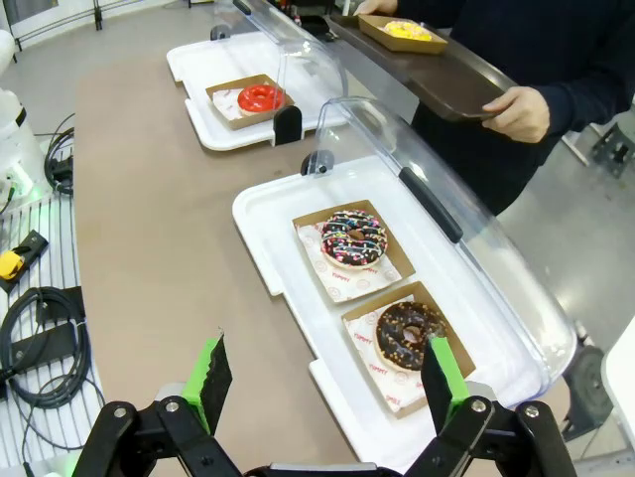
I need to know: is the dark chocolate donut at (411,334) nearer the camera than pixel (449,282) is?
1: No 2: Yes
2
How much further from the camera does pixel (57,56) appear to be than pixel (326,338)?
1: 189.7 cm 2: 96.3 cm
1
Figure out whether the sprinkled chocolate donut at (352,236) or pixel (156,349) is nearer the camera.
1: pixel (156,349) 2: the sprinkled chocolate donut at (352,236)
1
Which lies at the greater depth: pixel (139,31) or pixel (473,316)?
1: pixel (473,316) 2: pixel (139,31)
2
